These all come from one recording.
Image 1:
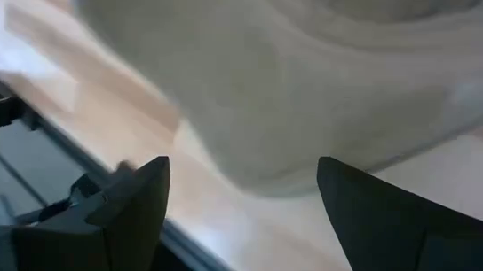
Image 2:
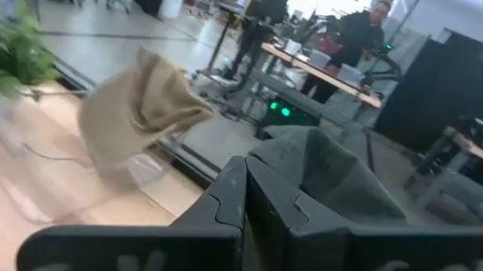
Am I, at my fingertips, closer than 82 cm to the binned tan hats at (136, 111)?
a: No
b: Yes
b: Yes
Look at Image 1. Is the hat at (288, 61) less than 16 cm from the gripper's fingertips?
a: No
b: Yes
b: Yes
